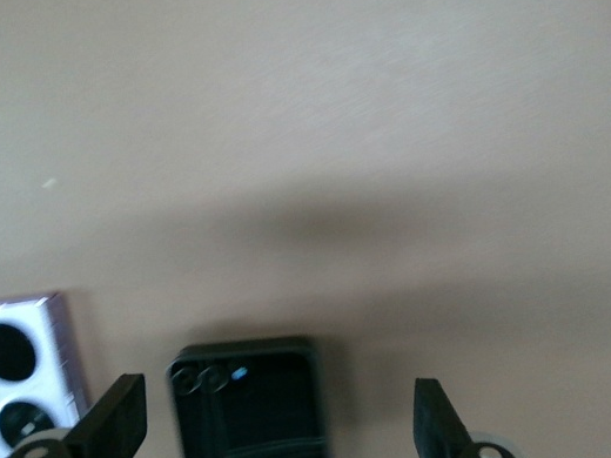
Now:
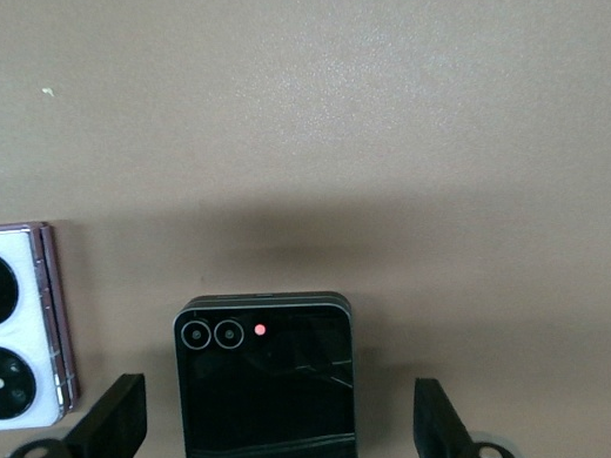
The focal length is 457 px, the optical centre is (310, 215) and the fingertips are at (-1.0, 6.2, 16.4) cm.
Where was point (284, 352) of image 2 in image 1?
[261, 390]
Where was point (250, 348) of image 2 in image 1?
[232, 388]
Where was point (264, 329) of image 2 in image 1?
[245, 371]
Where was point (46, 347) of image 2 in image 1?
[63, 397]
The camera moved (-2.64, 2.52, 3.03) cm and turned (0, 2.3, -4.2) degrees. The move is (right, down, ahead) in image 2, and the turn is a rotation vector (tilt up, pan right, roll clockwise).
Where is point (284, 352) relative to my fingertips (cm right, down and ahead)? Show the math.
Match in image 1: (261, 390)
Lens distortion: small
With the camera's turn undone = (261, 390) rotated by (0, -2.3, 4.2) degrees = (230, 386)
Disparity in x = 230 − 284 = -54 px
Pixels from centre = 230 − 310 = -80 px
Depth = (focal length × move right − pixels from centre × move ahead) ÷ disparity = (457 × (-2.64) − (-80) × 3.03) ÷ (-54) = (-1206.48 − (-242.4)) ÷ (-54) = -964.08 ÷ (-54) = 17.9 cm
Right of the camera = (x − centre x) × depth ÷ focal length = (284 − 310) × 17.9 ÷ 457 = -1.0 cm
Down from the camera = (y − centre y) × depth ÷ focal length = (352 − 215) × 17.9 ÷ 457 = 5.4 cm
Offset = (right, down, depth) − fingertips = (-1.0, 5.4, 17.9) − (-1.0, 6.2, 16.4) = (0.0, -0.8, 1.5) cm
Between the fingers? no
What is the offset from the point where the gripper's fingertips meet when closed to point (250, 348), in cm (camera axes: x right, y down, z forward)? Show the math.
Match in image 1: (232, 388)
Lens distortion: small
With the camera's turn undone = (232, 388) rotated by (0, -2.3, 4.2) degrees = (200, 383)
Disparity in x = 200 − 250 = -50 px
Pixels from centre = 200 − 310 = -110 px
Depth = (focal length × move right − pixels from centre × move ahead) ÷ disparity = (457 × (-2.64) − (-110) × 3.03) ÷ (-50) = (-1206.48 − (-333.3)) ÷ (-50) = -873.18 ÷ (-50) = 17.5 cm
Right of the camera = (x − centre x) × depth ÷ focal length = (250 − 310) × 17.5 ÷ 457 = -2.3 cm
Down from the camera = (y − centre y) × depth ÷ focal length = (348 − 215) × 17.5 ÷ 457 = 5.1 cm
Offset = (right, down, depth) − fingertips = (-2.3, 5.1, 17.5) − (-1.0, 6.2, 16.4) = (-1.3, -1.1, 1.1) cm
Between the fingers? maybe
